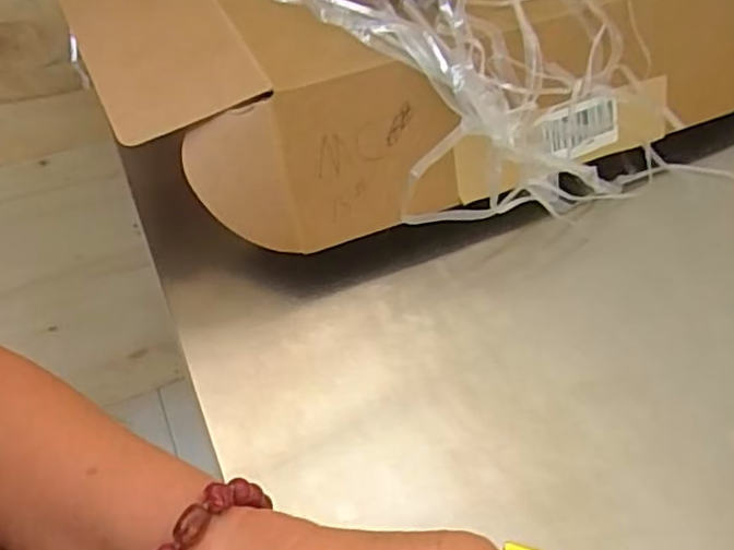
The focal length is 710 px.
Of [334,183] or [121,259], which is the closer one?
[334,183]

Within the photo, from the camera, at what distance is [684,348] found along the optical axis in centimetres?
38.0

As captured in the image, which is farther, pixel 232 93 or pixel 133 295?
pixel 133 295

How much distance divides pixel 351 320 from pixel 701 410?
17.2 cm

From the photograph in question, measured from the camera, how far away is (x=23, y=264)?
783 mm

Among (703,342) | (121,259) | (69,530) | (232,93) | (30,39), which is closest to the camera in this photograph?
(69,530)

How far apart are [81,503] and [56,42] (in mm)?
451

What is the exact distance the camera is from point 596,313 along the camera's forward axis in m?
0.390

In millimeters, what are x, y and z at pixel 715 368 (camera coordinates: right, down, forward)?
(171, 47, 376)

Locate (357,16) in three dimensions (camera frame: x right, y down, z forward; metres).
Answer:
(-0.006, -0.126, 0.348)

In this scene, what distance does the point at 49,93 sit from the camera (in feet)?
1.993

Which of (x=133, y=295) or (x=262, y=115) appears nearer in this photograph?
(x=262, y=115)

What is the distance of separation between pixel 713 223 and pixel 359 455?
0.252m

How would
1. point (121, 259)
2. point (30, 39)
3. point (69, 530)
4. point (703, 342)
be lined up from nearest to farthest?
point (69, 530), point (703, 342), point (30, 39), point (121, 259)

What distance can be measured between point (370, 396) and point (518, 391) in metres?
0.072

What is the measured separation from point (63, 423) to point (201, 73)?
7.30 inches

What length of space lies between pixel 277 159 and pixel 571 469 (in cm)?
20.1

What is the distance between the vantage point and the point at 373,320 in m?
0.374

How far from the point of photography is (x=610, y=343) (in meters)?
0.378

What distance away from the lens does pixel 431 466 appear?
32.7cm

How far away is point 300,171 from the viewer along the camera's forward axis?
0.353 m

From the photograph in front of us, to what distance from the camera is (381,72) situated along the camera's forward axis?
35.6cm

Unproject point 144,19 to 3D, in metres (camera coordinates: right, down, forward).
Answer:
(-0.125, -0.144, 0.387)
